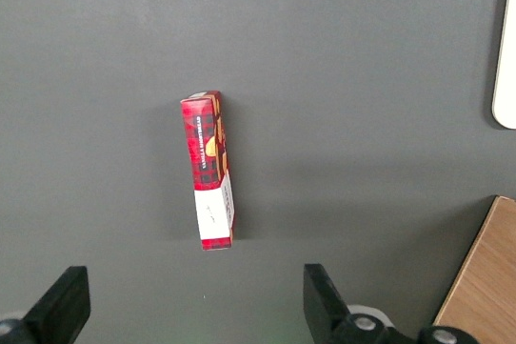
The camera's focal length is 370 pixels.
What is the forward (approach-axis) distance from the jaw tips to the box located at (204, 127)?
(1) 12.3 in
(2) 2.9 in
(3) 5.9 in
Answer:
(1) 12.3 in
